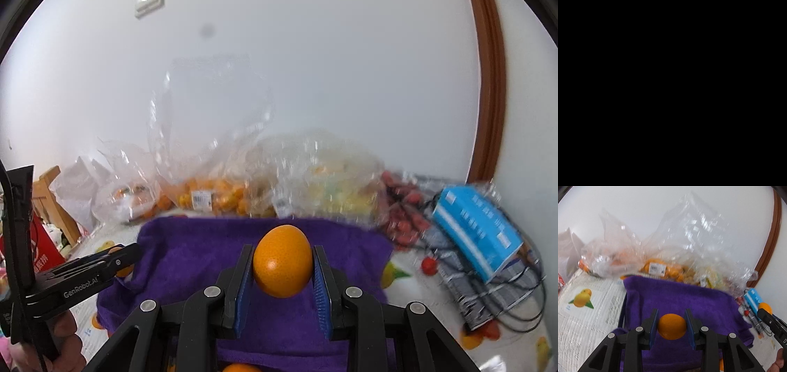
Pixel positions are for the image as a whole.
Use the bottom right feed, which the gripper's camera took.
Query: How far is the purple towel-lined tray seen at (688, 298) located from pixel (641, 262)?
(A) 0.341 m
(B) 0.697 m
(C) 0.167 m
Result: C
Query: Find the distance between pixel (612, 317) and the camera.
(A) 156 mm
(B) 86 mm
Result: A
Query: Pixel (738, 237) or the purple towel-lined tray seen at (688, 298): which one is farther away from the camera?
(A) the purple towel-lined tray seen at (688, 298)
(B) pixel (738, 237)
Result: B
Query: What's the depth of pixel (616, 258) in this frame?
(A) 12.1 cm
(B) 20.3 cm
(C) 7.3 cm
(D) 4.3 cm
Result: B
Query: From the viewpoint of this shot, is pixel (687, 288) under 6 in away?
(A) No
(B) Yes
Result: A
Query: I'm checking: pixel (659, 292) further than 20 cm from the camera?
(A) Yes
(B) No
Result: A
